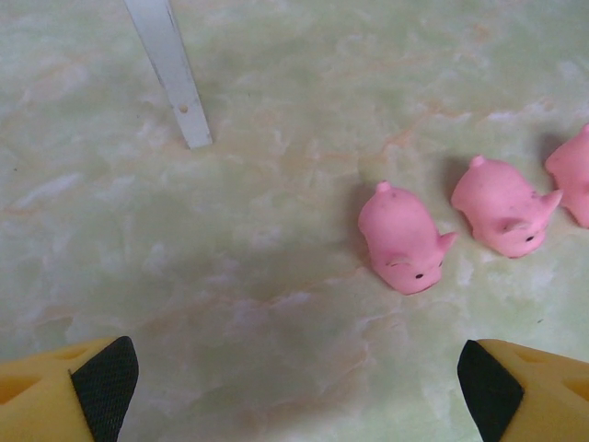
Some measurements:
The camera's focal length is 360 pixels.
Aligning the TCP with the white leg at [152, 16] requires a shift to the left.
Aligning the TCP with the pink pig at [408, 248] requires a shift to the right.
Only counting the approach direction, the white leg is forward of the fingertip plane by 5.0 centimetres.
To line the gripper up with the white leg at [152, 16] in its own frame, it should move 4.3 centimetres to the left and 7.4 centimetres up.
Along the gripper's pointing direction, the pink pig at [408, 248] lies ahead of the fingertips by 5.5 centimetres.
